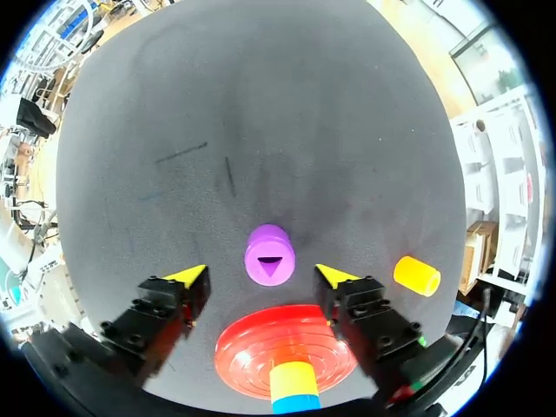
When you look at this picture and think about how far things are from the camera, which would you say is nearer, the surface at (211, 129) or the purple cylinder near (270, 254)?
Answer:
purple cylinder near (270, 254)
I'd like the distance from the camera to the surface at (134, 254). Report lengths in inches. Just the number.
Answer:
6.2
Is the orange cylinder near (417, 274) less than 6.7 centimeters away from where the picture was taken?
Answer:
no
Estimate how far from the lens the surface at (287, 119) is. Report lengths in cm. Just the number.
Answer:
15.3
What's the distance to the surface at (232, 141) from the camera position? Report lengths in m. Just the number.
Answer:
0.154
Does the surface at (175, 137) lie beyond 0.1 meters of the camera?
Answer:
yes
